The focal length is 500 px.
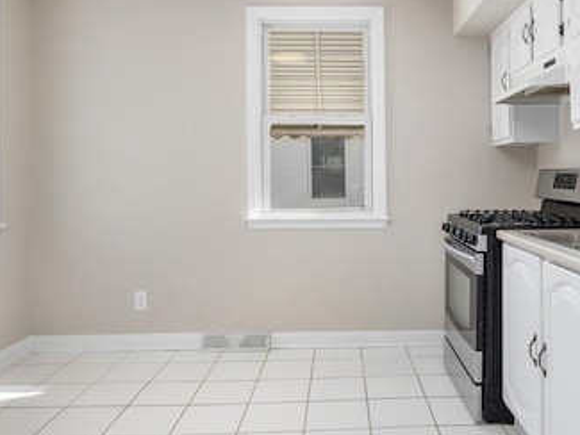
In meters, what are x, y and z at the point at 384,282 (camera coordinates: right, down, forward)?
(0.68, 0.45, 3.51)

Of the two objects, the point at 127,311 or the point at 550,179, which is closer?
the point at 550,179

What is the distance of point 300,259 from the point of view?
11.7ft

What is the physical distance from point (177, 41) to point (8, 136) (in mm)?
1235

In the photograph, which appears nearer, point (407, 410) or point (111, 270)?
point (407, 410)

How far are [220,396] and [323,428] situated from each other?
689 millimetres

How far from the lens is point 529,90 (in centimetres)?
261

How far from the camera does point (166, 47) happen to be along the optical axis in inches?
139

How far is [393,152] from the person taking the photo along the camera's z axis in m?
3.43

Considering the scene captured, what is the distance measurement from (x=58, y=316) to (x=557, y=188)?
338 centimetres

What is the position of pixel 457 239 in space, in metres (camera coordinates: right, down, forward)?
(0.92, 0.12, 2.66)

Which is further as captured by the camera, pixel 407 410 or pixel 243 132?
pixel 243 132

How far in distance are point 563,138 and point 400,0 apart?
1.45 metres

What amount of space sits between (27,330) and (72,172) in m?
1.13

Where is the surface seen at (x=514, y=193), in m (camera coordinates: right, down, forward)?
(1.59, -0.17, 3.37)

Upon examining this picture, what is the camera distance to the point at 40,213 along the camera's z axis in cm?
375

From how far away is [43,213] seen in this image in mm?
3743

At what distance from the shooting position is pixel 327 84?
3.58m

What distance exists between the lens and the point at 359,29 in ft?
11.4

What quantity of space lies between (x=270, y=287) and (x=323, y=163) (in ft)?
3.13

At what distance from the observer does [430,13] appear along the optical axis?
3333 millimetres
